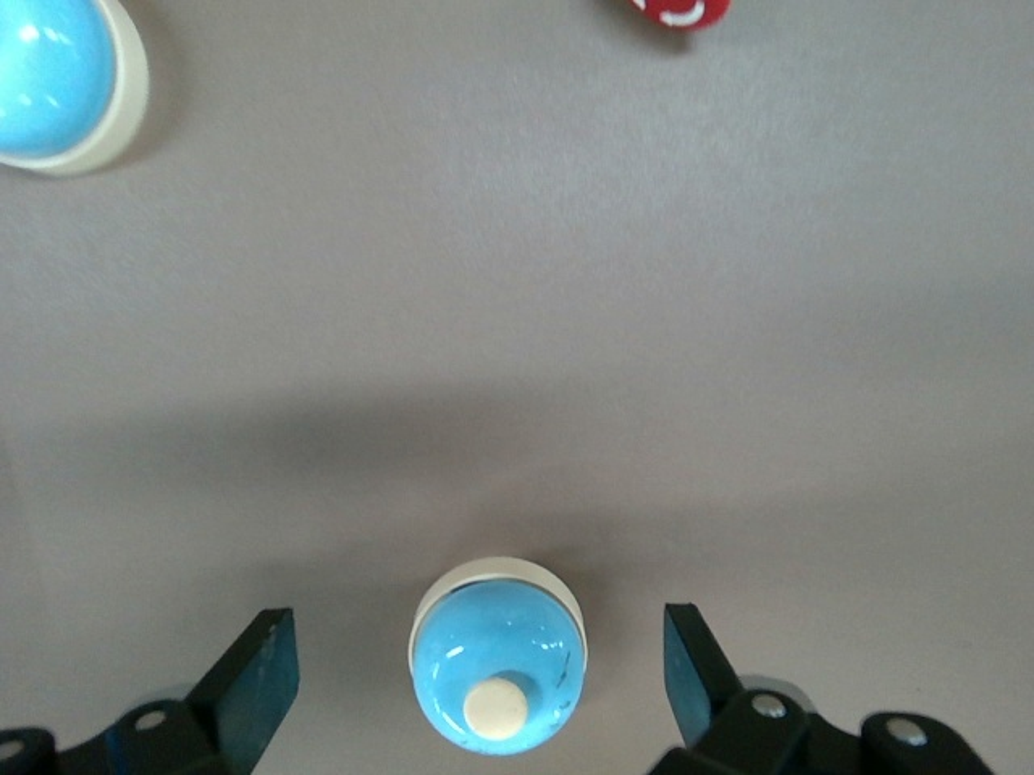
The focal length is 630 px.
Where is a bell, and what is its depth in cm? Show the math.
Pixel: (498, 675)
Endpoints: (409, 657), (585, 657)
Size in the image = 585 - 409 = 176 px
Actual size ≈ 5.8 cm
Depth = focal length * actual size / size in the image = 630 * 5.8 / 176 = 20.8 cm
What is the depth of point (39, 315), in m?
0.211
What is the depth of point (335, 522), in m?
0.224
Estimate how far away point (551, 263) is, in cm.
21.0
